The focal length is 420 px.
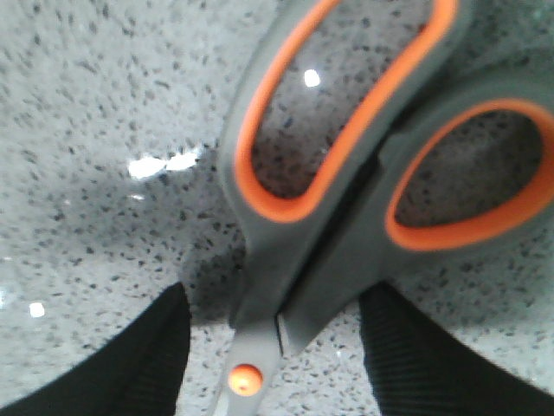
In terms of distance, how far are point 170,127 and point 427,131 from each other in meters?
0.058

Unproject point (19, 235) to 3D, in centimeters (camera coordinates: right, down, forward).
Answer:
(-6.9, 1.0, 11.3)

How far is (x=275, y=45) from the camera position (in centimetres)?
8.7

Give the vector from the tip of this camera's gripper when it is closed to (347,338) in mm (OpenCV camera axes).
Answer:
(18, 7, 2)

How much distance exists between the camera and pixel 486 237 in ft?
0.325

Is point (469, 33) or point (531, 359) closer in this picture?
point (469, 33)

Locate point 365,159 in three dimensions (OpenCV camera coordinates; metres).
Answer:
(0.018, -0.009, 0.092)

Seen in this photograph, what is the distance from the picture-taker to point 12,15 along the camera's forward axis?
0.095m

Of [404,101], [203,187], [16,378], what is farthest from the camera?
[16,378]

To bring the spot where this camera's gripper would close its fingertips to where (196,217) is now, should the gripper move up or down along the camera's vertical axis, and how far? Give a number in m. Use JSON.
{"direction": "up", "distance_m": 0.027}

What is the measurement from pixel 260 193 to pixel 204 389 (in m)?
0.067

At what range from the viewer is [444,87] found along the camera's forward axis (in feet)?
0.291

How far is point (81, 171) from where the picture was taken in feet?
0.348

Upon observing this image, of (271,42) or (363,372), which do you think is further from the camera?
(363,372)

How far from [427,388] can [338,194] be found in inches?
1.61

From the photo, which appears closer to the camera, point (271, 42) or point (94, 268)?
point (271, 42)

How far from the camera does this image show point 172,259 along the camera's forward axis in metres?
0.113

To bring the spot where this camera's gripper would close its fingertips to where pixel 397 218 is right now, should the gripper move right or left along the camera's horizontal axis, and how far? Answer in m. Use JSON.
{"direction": "right", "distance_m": 0.028}

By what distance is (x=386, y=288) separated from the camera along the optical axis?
0.107 metres

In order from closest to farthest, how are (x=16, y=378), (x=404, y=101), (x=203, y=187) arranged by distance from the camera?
(x=404, y=101) < (x=203, y=187) < (x=16, y=378)

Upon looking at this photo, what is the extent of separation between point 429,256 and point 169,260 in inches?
2.61

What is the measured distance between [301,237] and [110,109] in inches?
2.13

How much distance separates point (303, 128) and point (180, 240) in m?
0.044

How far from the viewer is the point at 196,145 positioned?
4.02 inches

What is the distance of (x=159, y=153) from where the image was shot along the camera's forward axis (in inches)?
4.07

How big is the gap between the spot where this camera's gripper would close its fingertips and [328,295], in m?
0.019

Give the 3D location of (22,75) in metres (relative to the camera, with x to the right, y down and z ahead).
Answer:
(-0.060, -0.029, 0.099)
